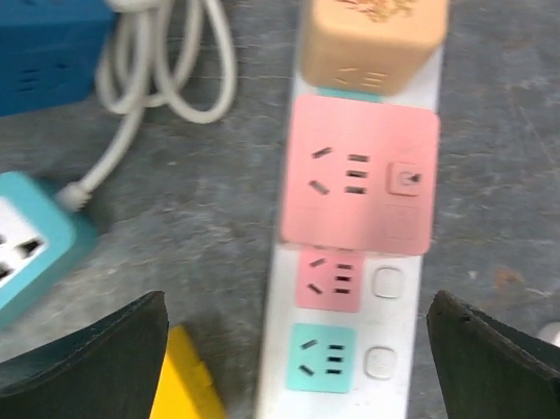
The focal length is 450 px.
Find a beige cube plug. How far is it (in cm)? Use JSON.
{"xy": [373, 37], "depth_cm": 18.0}
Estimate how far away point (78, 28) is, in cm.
19.7
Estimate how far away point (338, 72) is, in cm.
21.1
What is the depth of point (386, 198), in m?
0.176
